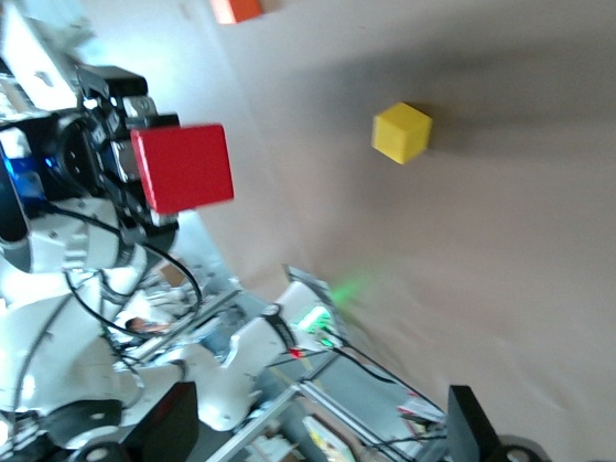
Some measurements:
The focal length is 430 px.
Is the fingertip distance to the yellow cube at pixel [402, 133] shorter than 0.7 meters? Yes
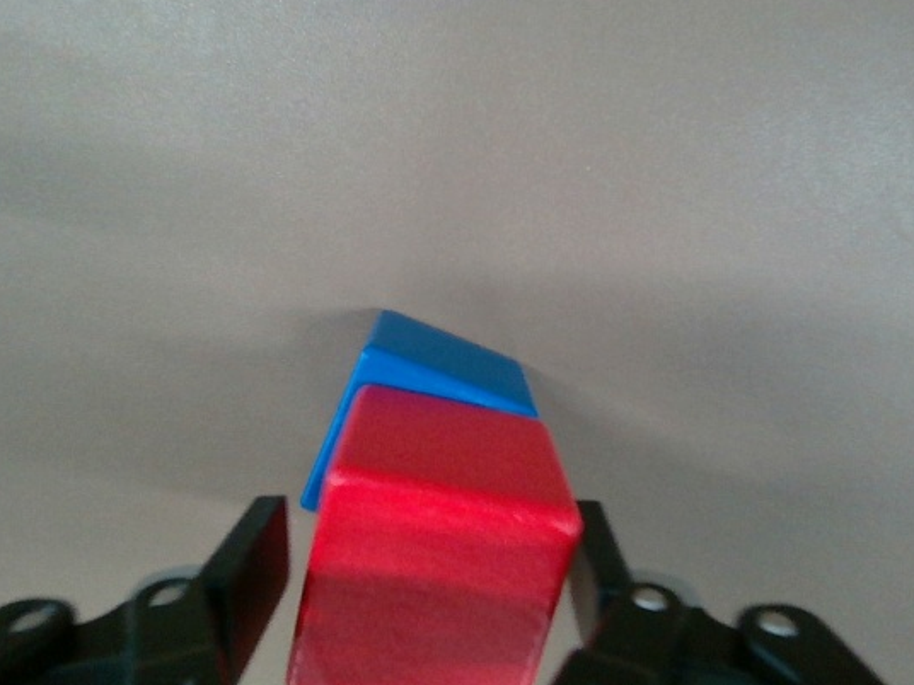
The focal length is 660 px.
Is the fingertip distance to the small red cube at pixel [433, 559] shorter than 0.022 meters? No
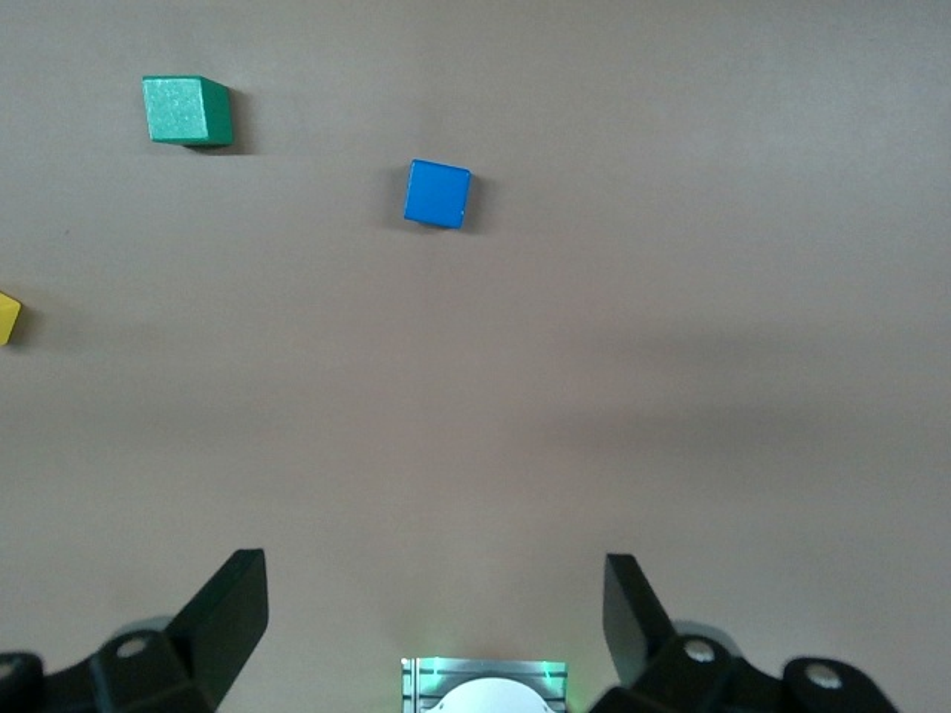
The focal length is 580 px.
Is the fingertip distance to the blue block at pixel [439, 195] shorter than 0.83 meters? Yes
